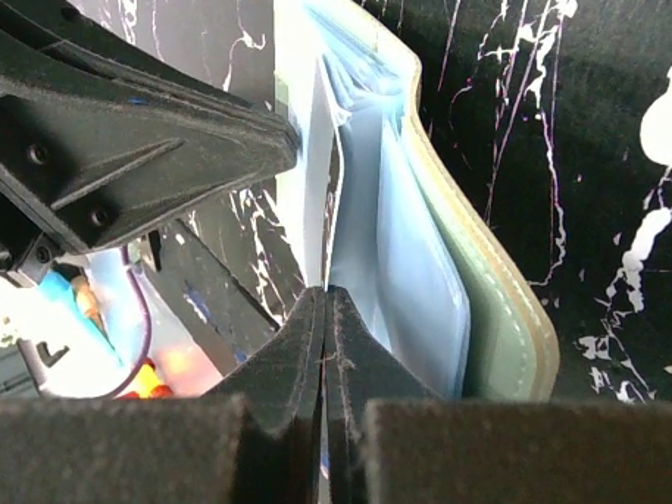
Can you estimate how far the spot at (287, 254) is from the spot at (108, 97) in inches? Around 4.6 inches, point to point.
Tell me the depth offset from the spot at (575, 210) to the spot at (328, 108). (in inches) 0.9 inches, approximately.
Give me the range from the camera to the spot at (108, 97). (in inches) About 6.4 inches from the camera.
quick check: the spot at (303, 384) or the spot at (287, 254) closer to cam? Should be the spot at (303, 384).
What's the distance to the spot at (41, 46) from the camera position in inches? Around 6.5 inches.
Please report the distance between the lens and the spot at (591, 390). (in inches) Looks like 5.8 inches.
